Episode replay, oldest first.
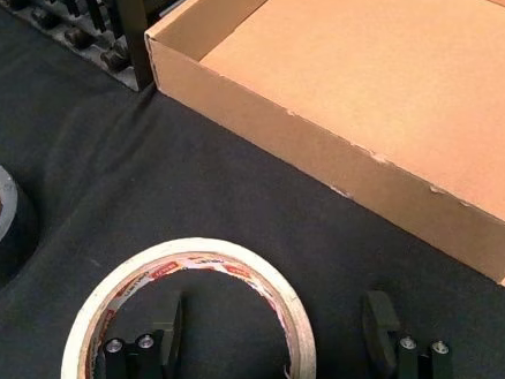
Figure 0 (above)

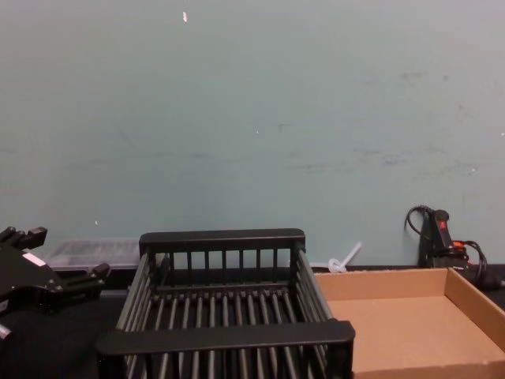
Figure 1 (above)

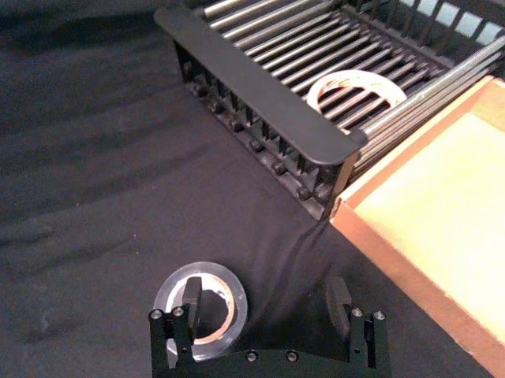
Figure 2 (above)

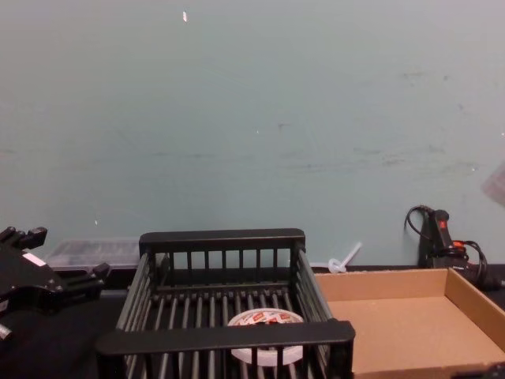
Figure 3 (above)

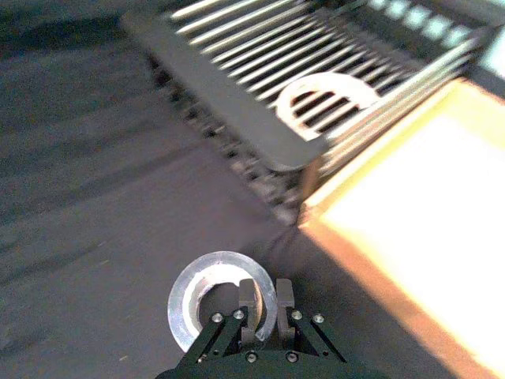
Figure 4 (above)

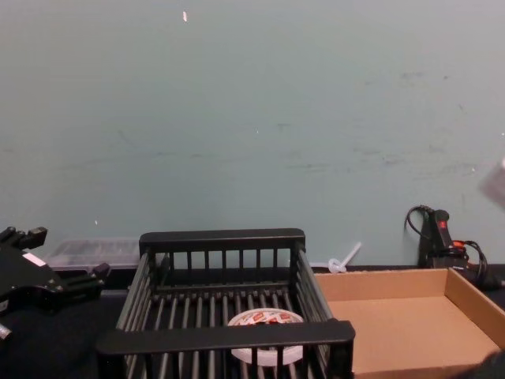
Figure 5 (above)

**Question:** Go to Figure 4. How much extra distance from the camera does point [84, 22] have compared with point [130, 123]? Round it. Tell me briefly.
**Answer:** The range offset of point [84, 22] beyond point [130, 123] is 4 inches.

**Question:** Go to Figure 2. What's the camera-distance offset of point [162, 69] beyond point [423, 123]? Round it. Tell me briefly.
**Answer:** The range offset of point [162, 69] beyond point [423, 123] is 4 inches.

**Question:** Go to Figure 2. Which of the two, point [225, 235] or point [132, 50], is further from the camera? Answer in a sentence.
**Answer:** Of point [225, 235] and point [132, 50], the one with the larger depth is point [132, 50].

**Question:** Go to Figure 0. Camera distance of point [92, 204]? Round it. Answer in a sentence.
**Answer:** As far as I can tell, point [92, 204] is 8 inches from the camera.

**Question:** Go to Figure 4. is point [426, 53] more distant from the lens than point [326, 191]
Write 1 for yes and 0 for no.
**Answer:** 1

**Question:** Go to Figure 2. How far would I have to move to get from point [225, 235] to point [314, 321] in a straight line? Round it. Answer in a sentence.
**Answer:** In the real scene, point [225, 235] and point [314, 321] are separated by 4 inches, point to point.

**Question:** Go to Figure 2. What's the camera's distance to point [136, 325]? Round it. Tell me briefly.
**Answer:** The image puts point [136, 325] at a depth of 8 inches.

